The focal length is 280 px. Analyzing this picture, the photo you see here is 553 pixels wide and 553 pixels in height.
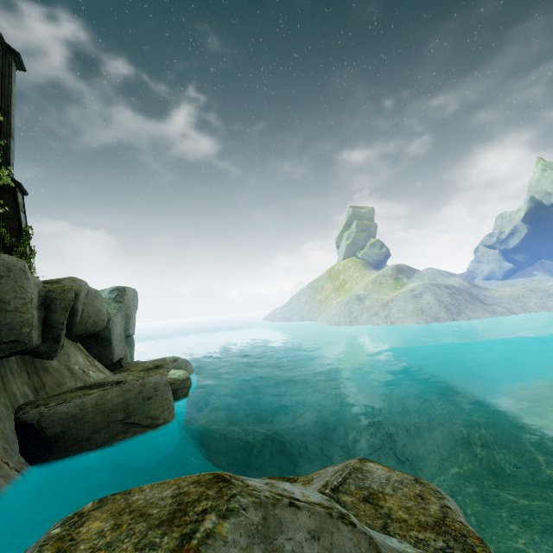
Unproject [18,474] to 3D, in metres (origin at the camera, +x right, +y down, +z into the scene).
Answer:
(-5.90, 4.54, 6.32)

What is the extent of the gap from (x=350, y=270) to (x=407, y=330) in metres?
28.1

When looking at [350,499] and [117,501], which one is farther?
[350,499]

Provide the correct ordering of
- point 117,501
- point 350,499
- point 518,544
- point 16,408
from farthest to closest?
point 518,544 > point 16,408 > point 350,499 > point 117,501

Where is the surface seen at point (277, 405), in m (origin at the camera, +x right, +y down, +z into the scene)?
(0.13, 12.92, 27.66)

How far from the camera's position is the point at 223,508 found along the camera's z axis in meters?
1.75

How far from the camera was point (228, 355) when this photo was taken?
51906mm

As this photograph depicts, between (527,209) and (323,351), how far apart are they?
1969 inches

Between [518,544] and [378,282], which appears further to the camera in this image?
[378,282]

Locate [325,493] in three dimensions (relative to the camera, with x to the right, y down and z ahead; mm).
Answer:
(585, 2603, 3312)

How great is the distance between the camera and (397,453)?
61.8ft

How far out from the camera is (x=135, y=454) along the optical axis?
25.7 ft

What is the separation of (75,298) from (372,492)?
1150 centimetres

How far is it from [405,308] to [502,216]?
49968 mm

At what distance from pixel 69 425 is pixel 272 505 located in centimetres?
750

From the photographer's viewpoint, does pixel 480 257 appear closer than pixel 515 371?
No

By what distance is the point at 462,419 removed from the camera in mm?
18531

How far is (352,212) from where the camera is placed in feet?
219

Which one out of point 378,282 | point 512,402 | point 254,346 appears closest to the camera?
point 512,402

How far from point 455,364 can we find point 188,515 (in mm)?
28104

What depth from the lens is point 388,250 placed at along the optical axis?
195ft

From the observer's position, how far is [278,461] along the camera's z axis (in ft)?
60.5

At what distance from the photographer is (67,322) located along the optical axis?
10500mm
